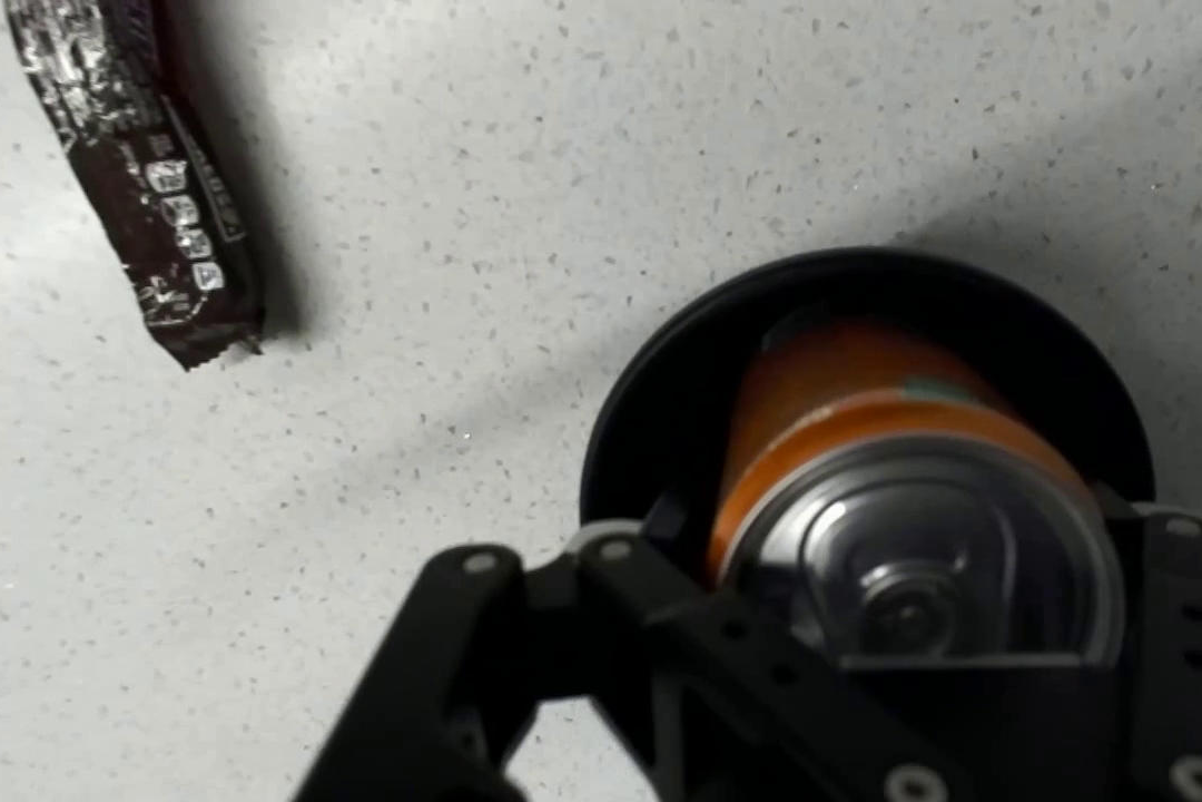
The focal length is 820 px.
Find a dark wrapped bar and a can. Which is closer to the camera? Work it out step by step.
Dark wrapped bar: at (150, 201), depth ≈ 20.2 cm
Can: at (884, 413), depth ≈ 12.0 cm
Compare the depths: 12.0 < 20.2
Closer to the camera: can
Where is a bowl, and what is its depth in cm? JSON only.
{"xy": [650, 413], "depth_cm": 18.7}
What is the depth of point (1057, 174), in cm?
20.6
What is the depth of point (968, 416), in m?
0.119
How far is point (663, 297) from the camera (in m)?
0.224
